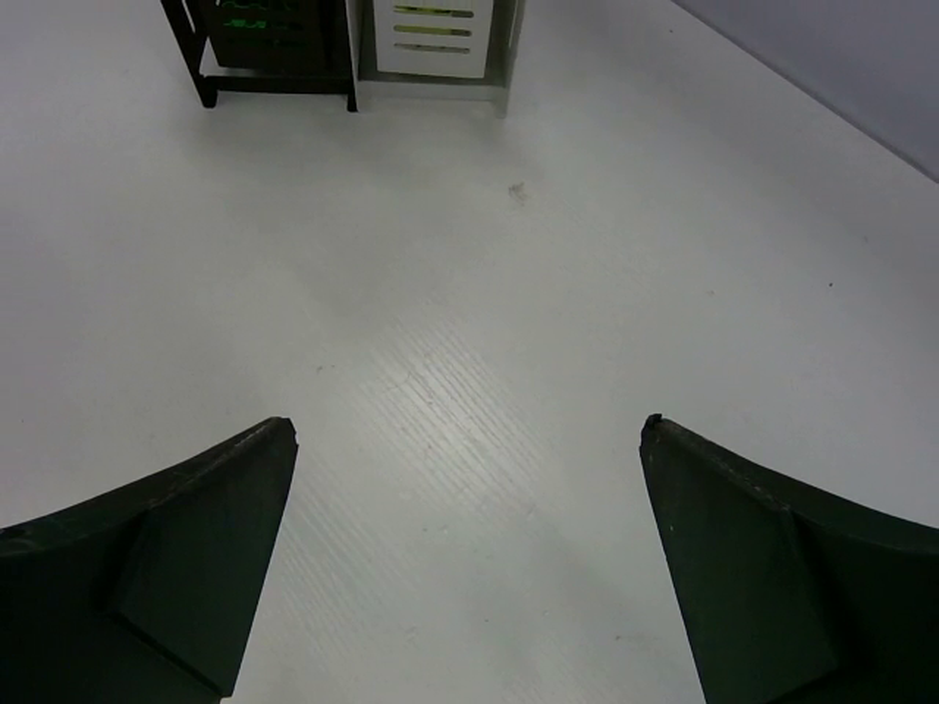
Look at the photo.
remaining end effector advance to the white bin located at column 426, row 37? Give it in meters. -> Estimated 0.313 meters.
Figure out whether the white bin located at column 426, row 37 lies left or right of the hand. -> Hmm, left.
